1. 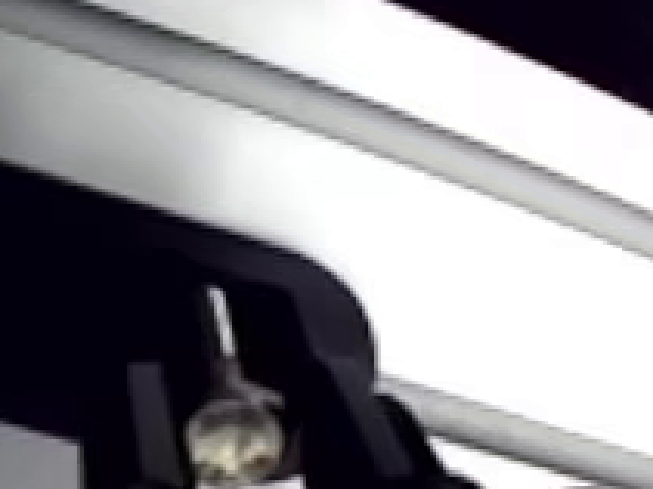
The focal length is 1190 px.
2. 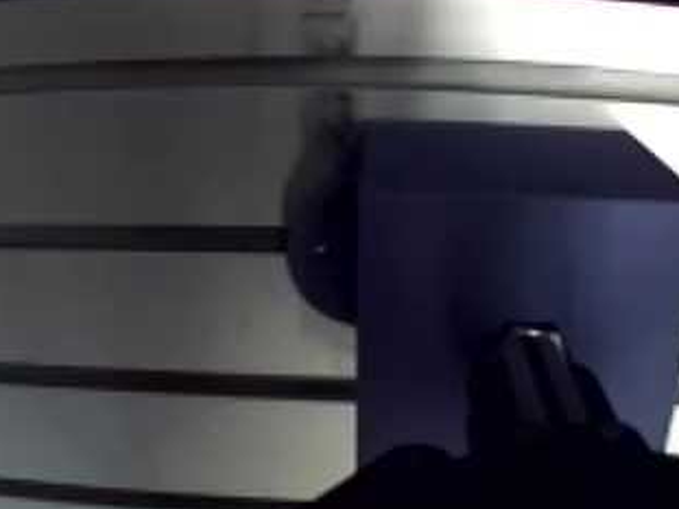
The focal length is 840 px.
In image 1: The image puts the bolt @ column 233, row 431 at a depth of 7 in.
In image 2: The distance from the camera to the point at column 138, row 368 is 10 in.
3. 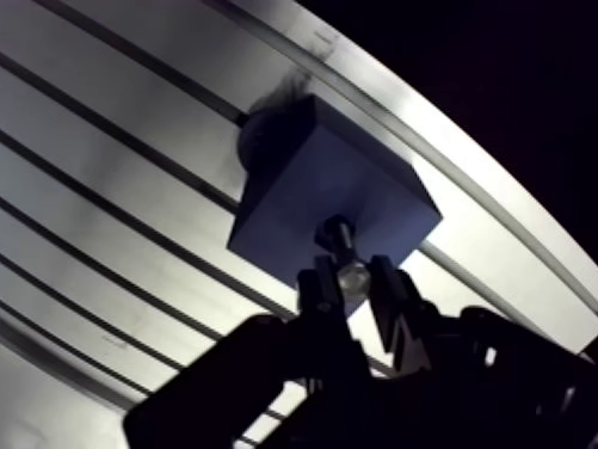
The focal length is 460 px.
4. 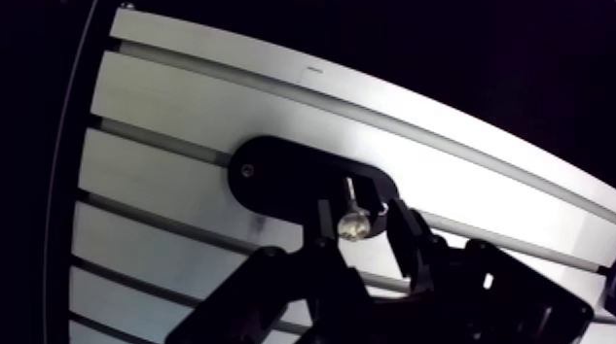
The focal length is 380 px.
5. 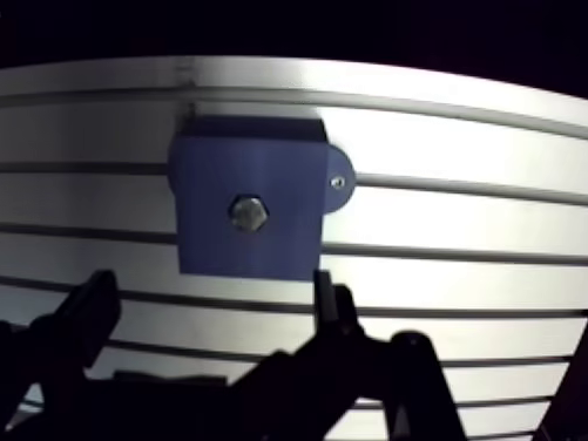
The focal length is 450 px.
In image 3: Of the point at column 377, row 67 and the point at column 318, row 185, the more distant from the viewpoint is the point at column 377, row 67.
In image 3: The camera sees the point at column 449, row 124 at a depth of 10 in.
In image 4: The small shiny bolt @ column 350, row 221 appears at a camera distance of 7 in.
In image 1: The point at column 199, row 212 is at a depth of 9 in.
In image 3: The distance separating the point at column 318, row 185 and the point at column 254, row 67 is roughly 4 in.
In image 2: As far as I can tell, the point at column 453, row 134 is 8 in from the camera.
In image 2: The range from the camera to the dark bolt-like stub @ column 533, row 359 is 6 in.
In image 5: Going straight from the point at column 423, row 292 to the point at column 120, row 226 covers 9 in.
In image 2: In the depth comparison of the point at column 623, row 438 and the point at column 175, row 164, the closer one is the point at column 623, row 438.
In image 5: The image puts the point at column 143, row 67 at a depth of 10 in.
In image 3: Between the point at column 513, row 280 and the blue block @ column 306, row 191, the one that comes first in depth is the blue block @ column 306, row 191.
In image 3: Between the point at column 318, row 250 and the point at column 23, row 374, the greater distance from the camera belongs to the point at column 23, row 374.
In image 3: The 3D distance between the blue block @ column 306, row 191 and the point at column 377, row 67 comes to 4 in.
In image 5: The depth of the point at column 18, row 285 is 13 in.
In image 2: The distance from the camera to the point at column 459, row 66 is 9 in.
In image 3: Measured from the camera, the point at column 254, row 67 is 10 in away.
